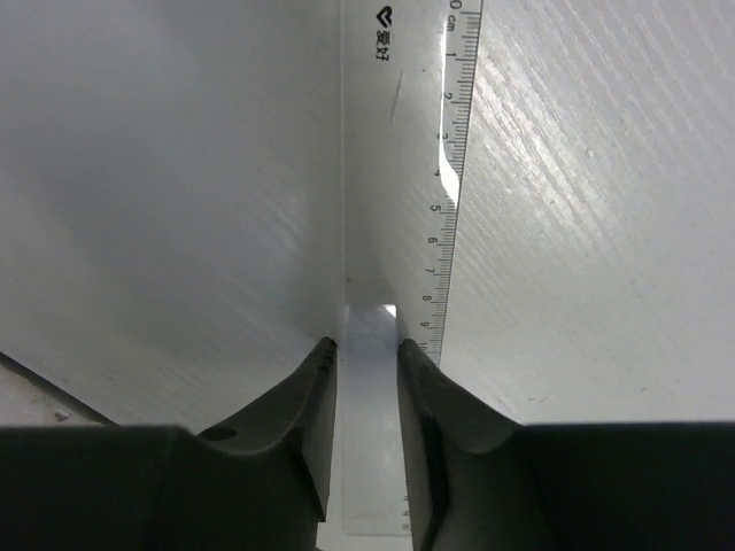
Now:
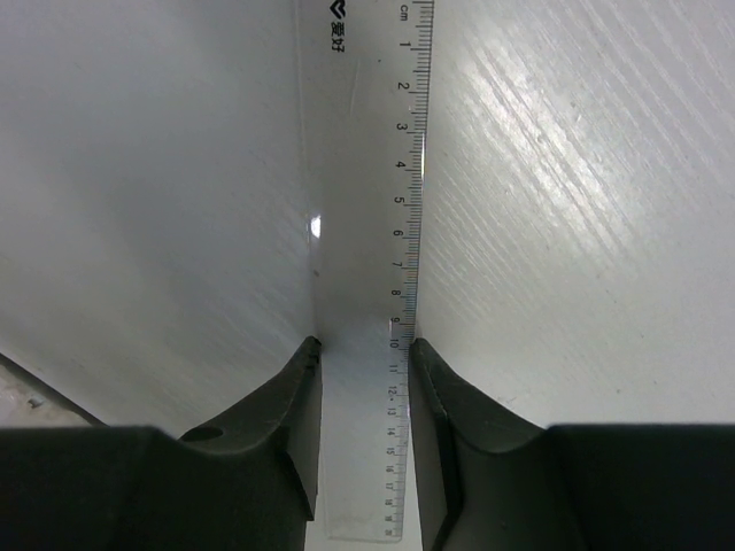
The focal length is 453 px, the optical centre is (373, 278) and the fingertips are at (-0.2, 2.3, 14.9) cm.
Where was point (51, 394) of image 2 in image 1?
[76, 406]
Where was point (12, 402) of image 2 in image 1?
[37, 416]
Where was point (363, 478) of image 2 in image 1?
[383, 475]
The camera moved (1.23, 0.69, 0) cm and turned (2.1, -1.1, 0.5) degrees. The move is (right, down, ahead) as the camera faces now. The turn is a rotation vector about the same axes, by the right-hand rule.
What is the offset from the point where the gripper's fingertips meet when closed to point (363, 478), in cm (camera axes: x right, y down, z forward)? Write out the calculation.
Same point in image 1: (383, 475)
Lens distortion: small
With the camera's turn undone = (383, 475) rotated by (-2.1, 1.1, -0.5) degrees = (394, 495)
Shift in x = 394 - 363 = 31 px
Pixels from centre = 394 - 373 = 21 px
Depth = (focal length · move right - pixels from centre · move ahead) / shift = (453 · 1.23 - 21 · 0) / 31 = (557.19 - 0) / 31 = 557.19 / 31 = 18.0 cm
Right of the camera = (x - centre x) · depth / focal length = (363 - 373) · 18.0 / 453 = -0.4 cm
Down from the camera = (y - centre y) · depth / focal length = (478 - 278) · 18.0 / 453 = 7.9 cm
Offset = (right, down, depth) - fingertips = (-0.4, 7.9, 18.0) - (-0.2, 2.3, 14.9) = (-0.2, 5.6, 3.1) cm
Would closing now pinch that exact spot? no
